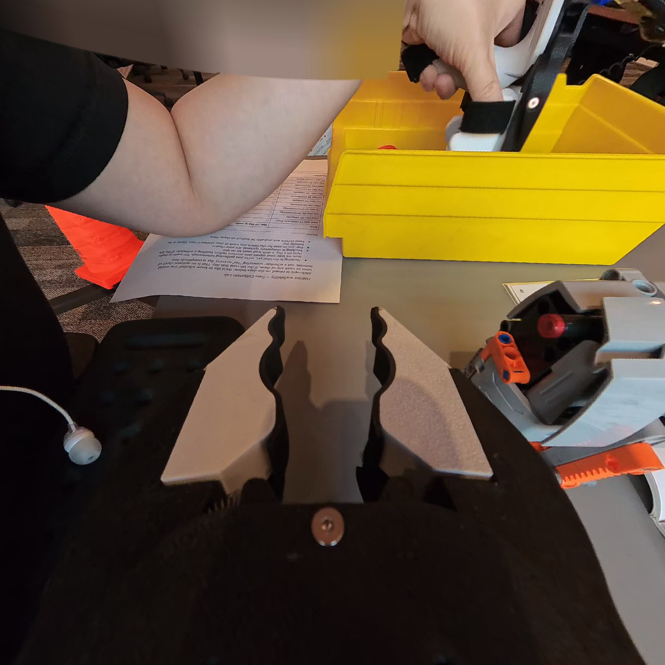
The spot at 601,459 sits 0.109 metres from the camera.
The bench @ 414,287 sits 0.254 metres from the camera.
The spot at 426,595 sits 0.042 metres from the camera.
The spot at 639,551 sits 0.142 metres from the camera.
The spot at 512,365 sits 0.118 metres from the camera.
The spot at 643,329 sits 0.080 metres from the camera.
